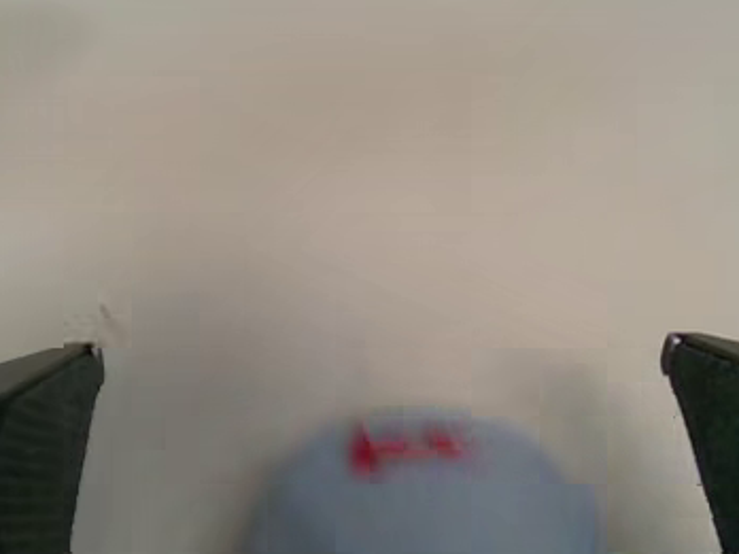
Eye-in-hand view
Looking at this photo, what's the depth of the spot at pixel <512, 495> (centimetres)?
approx. 10.5 cm

Looking at this photo, what's the depth of the spot at pixel <729, 391> (centimetres)?
approx. 9.1 cm

Looking at this photo, what's the depth of the spot at pixel <686, 400> (centimetres)?
approx. 9.9 cm

Looking at this photo, what's the depth of the spot at pixel <49, 499> (centimetres)?
approx. 8.1 cm

Looking at this photo, what's the depth of the spot at pixel <737, 550> (centimetres)?
approx. 8.7 cm

Looking at this photo, what's the depth of the spot at pixel <410, 552> (centimetres)?
approx. 9.8 cm

